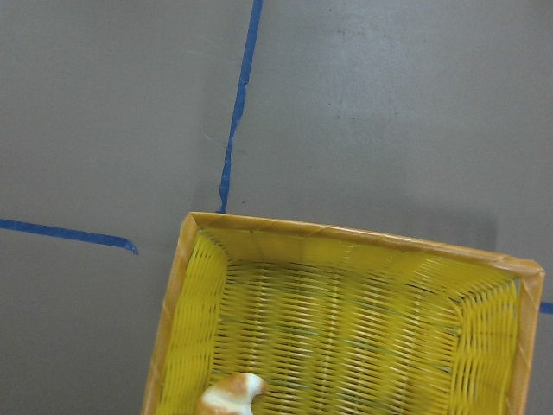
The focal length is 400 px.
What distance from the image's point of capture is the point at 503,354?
0.312 meters

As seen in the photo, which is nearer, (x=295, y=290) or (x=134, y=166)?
(x=295, y=290)

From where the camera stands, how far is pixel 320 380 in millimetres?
361

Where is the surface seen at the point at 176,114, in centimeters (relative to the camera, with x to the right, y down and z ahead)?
(-10.4, -9.4, 41.2)

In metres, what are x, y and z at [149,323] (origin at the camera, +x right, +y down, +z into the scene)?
(-0.124, 0.114, 0.387)

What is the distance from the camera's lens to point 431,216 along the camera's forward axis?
383mm

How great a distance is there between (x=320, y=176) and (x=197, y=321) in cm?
17.7

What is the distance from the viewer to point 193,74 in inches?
16.37

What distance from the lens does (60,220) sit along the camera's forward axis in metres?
0.407

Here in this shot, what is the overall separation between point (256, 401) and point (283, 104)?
28.4 cm

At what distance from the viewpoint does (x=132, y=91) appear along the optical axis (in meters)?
0.418

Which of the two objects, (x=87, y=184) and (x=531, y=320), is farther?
(x=87, y=184)

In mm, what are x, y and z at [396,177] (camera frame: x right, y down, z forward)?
(116, -28, 390)

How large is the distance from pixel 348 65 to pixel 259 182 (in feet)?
0.493

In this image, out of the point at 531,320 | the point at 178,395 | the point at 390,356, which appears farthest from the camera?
the point at 390,356

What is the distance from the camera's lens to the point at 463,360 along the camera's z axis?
1.139 ft

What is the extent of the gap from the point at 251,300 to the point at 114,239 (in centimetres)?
15.2

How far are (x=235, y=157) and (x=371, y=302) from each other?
191 mm

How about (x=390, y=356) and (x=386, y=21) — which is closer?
(x=390, y=356)

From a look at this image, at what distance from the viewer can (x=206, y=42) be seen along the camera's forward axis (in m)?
0.419

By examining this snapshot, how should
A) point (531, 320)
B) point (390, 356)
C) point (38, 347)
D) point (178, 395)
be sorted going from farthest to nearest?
1. point (38, 347)
2. point (390, 356)
3. point (178, 395)
4. point (531, 320)

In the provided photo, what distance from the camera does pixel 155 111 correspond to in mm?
414
